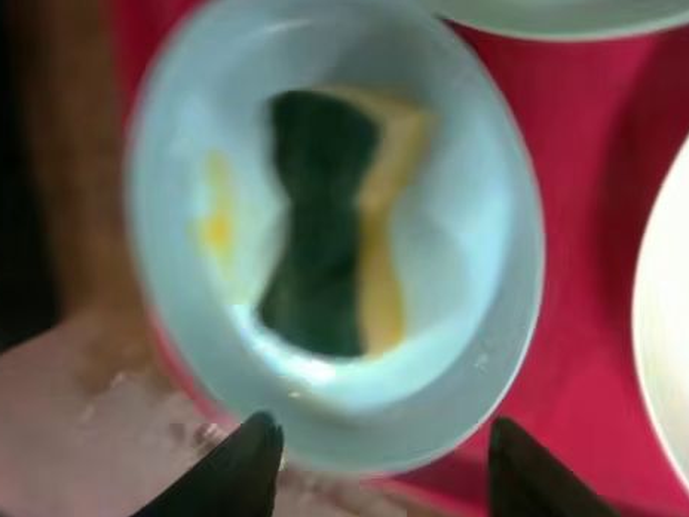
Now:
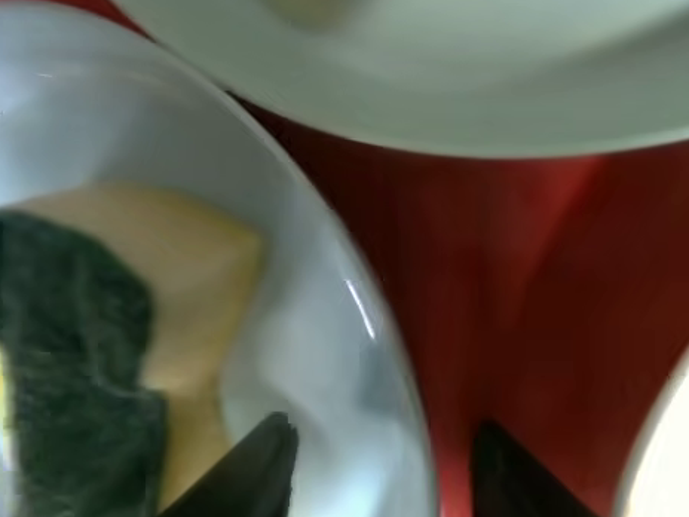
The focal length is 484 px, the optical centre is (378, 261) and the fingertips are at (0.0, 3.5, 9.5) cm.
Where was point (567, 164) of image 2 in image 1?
[634, 41]
